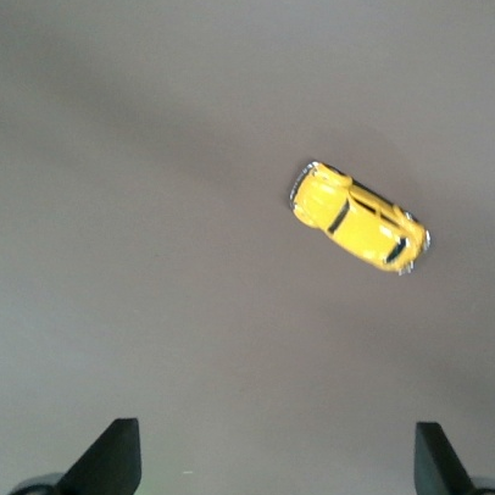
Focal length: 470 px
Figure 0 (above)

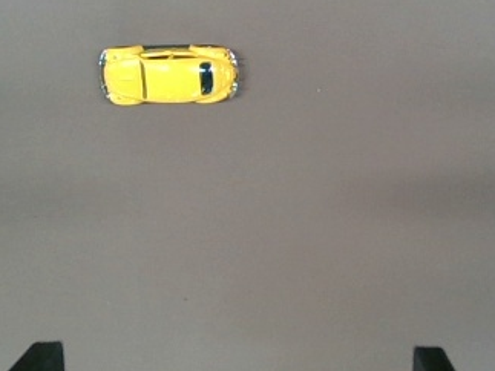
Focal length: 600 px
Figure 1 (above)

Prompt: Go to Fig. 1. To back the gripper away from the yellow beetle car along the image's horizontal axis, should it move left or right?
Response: Right

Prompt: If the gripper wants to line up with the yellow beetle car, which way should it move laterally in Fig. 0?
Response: Right

